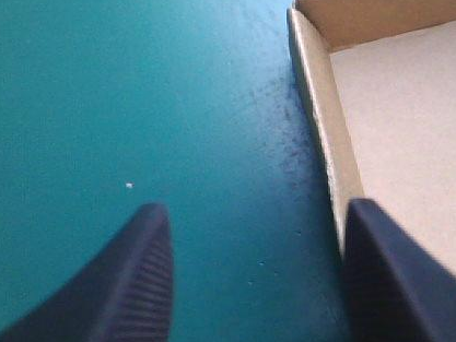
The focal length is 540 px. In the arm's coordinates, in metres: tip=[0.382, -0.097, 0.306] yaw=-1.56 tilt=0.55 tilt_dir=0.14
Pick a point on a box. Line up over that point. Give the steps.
Box: at (452, 71)
Spot straight below the gripper: (286, 211)
Offset right in the picture ≈ 0.109 m
Offset up in the picture ≈ 0.085 m
Picture right, in the arm's axes = (cos(yaw), sin(yaw)) = (cos(-1.56), sin(-1.56)) = (0.011, -1.000)
Picture up, in the arm's axes = (-sin(yaw), cos(yaw)) = (1.000, 0.011)
Move = offset right × picture right + offset up × picture up = 0.109 × (0.011, -1.000) + 0.085 × (1.000, 0.011) = (0.086, -0.108) m
Target = tip + move = (0.382, -0.097) + (0.086, -0.108) = (0.468, -0.205) m
Distance to move = √(0.086² + (-0.108)²) = 0.138 m
Lined up to begin with (within 0.02 m)? 0.138 ≥ 0.02, so no
